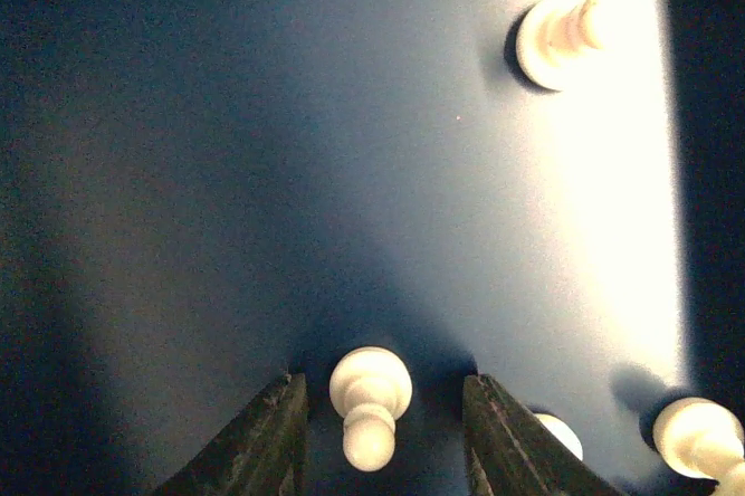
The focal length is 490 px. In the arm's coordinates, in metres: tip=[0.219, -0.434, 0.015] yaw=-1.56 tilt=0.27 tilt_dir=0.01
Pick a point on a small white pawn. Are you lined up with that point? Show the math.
Small white pawn: at (371, 383)
Going straight down, the gripper lands at: (384, 401)
Error right in the image: about -0.002 m
Error up in the image: about 0.007 m
Image right, in the arm's axes = (cos(yaw), sin(yaw)) = (cos(-1.56), sin(-1.56)) = (0.011, -1.000)
Image up, in the arm's axes = (-sin(yaw), cos(yaw)) = (1.000, 0.011)
Move = error right * image right + error up * image up = -0.002 * (0.011, -1.000) + 0.007 * (1.000, 0.011) = (0.007, 0.002) m
Target = tip + move = (0.219, -0.434) + (0.007, 0.002) = (0.226, -0.432) m
Distance to move = sqrt(0.007^2 + 0.002^2) = 0.007 m
Lined up (within 0.02 m)? 0.007 < 0.02, so yes
